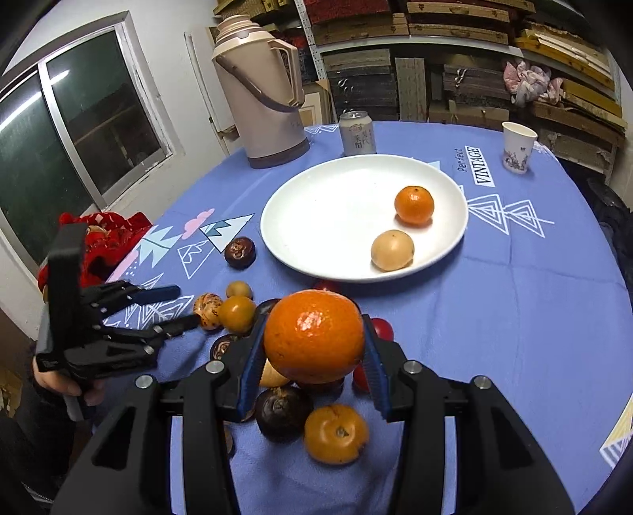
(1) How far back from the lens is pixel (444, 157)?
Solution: 15.1 inches or so.
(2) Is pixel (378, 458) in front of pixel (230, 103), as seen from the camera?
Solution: Yes
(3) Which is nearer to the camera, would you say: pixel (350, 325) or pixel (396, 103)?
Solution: Looks like pixel (350, 325).
